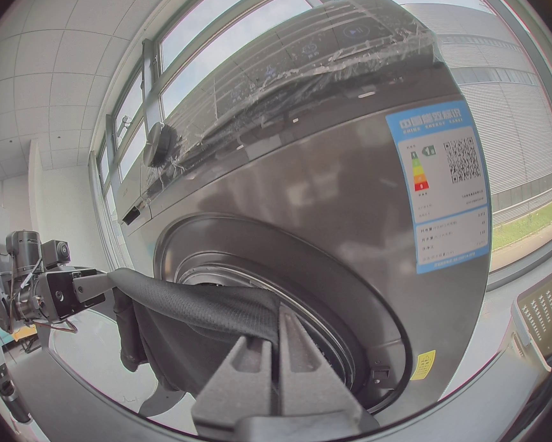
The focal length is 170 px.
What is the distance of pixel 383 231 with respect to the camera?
10.2cm

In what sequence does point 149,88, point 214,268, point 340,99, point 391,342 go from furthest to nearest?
point 149,88 → point 214,268 → point 391,342 → point 340,99

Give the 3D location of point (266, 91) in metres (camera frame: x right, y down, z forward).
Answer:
(-0.007, -0.096, 0.103)

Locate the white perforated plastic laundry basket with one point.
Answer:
(548, 308)

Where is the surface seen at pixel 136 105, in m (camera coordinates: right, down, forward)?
(-1.552, -1.299, 1.249)

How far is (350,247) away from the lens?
4.53 inches

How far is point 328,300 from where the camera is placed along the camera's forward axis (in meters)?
0.138

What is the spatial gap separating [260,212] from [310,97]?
95 millimetres

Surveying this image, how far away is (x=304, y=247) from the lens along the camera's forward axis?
0.436ft

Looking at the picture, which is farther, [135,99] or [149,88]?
[135,99]

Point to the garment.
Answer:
[200,304]

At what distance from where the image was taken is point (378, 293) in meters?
0.114

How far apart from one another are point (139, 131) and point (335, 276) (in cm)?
220.9

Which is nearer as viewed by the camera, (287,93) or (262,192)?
(287,93)

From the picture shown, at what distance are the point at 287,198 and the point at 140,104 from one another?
2.154 meters

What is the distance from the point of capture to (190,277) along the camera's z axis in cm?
21.6

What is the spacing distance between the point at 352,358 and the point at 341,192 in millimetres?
179

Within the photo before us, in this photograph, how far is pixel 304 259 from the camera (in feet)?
0.449

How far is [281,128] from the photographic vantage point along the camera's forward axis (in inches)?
4.36
